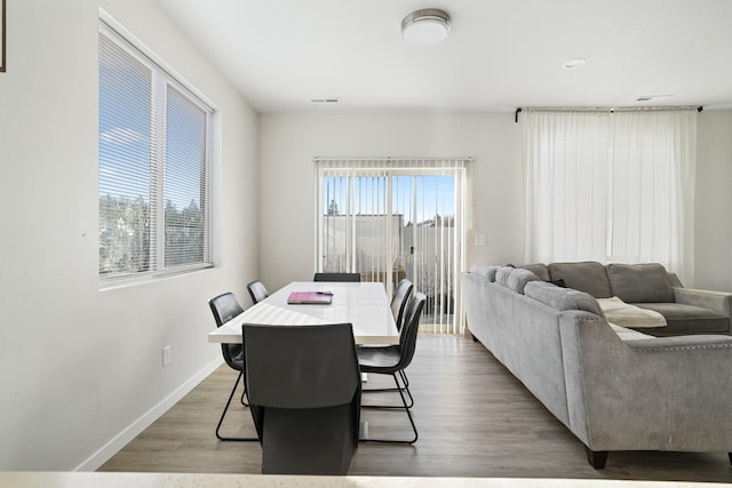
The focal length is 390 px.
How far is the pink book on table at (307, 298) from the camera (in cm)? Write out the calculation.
Opposite edges: (287, 298), (333, 298)
True span ≈ 28.8 cm
Span in pixels = 333 − 287 = 46 px
Depth = focal length × true span ÷ span in pixels = 390 × 28.8 ÷ 46 = 244.2 cm
